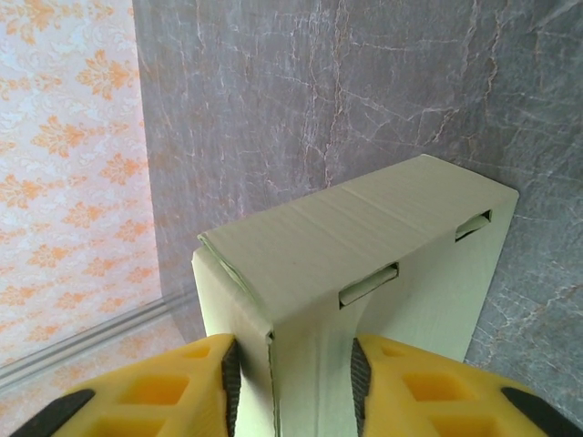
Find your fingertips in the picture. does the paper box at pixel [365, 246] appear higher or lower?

In the picture, the paper box at pixel [365, 246] appears higher than the fingertips.

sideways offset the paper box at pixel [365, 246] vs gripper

Maybe 0.018 meters to the right.

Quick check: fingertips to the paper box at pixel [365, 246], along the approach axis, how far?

Approximately 0.012 meters.

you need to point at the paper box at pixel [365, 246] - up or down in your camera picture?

Up.

